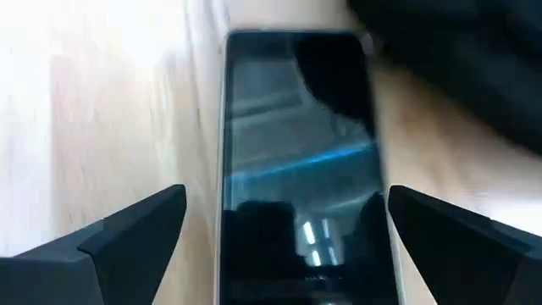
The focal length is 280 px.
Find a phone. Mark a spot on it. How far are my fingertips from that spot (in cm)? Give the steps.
Where the fingertips would meet: at (297, 200), depth ≈ 10.9 cm
Phone: at (306, 253), depth ≈ 11.8 cm
Forward = object depth - fingertip depth = 11.8 - 10.9 = 0.9 cm
Right of the fingertips ≈ 0.5 cm
Down from the fingertips ≈ 2.4 cm
Straight-line distance = √(forward² + right² + down²) = √(0.9² + 0.5² + 2.4²) = 2.6 cm
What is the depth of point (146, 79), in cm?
14.0
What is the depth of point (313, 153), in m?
0.13
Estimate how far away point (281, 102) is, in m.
0.14
